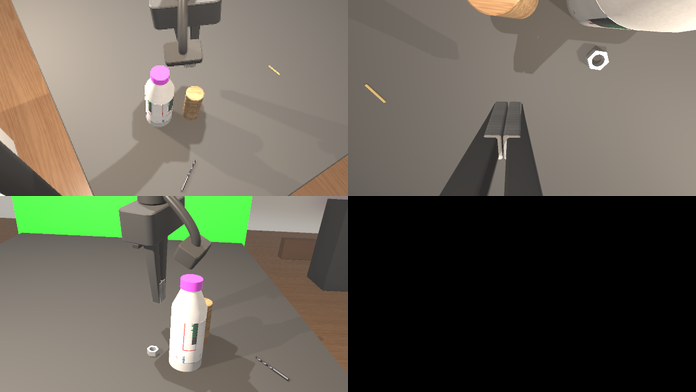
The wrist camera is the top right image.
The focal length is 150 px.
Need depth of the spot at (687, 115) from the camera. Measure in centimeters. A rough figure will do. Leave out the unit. 15
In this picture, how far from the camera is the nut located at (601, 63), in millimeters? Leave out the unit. 137
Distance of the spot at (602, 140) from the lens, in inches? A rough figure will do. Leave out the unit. 7
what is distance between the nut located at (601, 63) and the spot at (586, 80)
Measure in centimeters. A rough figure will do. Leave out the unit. 2
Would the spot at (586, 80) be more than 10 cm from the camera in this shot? Yes.
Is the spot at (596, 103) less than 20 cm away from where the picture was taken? Yes.
